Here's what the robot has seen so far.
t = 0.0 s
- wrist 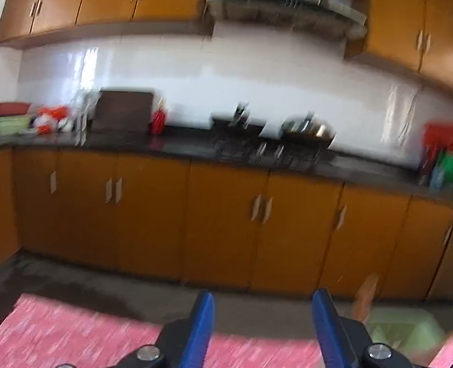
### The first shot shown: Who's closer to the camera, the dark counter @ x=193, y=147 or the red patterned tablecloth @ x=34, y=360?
The red patterned tablecloth.

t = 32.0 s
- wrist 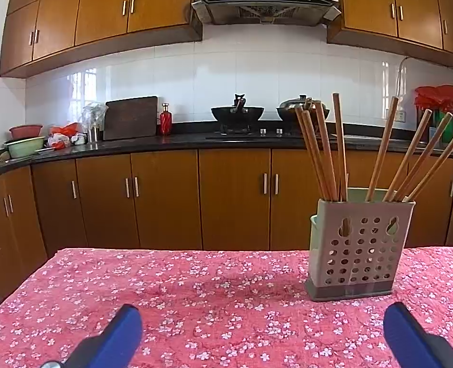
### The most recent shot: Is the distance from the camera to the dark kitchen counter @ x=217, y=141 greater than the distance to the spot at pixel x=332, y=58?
No.

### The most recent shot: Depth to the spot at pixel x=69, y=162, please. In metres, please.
I'd estimate 1.64 meters.

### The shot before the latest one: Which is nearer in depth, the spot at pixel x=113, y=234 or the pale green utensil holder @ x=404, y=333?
The pale green utensil holder @ x=404, y=333 is in front.

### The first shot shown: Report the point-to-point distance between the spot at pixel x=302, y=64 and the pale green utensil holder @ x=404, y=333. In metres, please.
Best guess: 1.89 meters.

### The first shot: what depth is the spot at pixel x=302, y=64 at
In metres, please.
The depth is 1.84 meters.

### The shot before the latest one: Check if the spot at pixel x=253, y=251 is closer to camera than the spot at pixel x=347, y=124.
Yes.

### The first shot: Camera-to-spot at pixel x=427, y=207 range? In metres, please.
The spot at pixel x=427, y=207 sits about 1.39 meters away.

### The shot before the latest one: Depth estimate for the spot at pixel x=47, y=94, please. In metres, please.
Depth: 2.00 meters.

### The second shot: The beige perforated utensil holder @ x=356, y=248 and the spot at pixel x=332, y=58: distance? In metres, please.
About 1.99 meters.

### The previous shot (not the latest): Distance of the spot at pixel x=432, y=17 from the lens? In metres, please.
Somewhere near 1.32 meters.

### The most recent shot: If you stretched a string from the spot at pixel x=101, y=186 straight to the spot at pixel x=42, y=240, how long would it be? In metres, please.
Around 0.68 meters.

